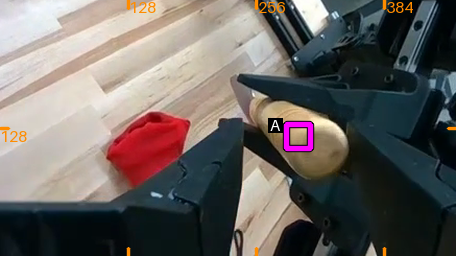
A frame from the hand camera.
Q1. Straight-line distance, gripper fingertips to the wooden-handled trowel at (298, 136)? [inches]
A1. Approximately 0.7 inches

